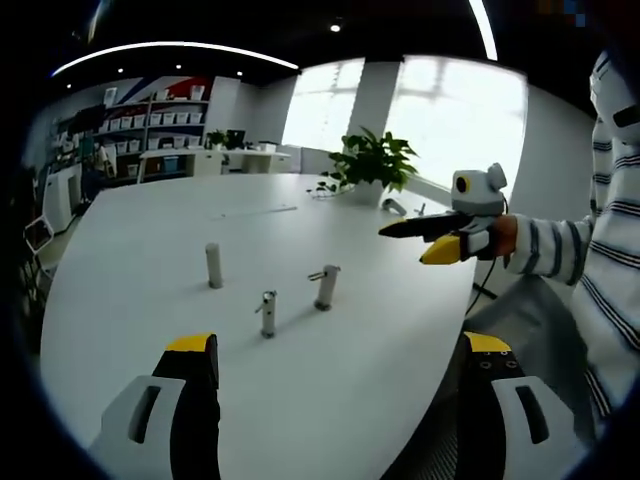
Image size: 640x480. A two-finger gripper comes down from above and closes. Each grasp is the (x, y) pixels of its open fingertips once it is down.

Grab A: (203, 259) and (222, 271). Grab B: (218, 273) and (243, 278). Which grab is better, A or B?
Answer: A

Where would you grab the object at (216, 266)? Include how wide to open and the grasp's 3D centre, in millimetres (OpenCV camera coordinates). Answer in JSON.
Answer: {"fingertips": [[196, 261], [232, 268]], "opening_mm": 60, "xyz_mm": [-173, 29, 267]}

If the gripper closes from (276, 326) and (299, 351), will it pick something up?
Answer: No

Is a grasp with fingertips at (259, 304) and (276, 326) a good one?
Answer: Yes

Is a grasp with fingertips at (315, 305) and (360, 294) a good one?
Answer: No

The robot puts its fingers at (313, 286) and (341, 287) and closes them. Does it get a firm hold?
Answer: Yes

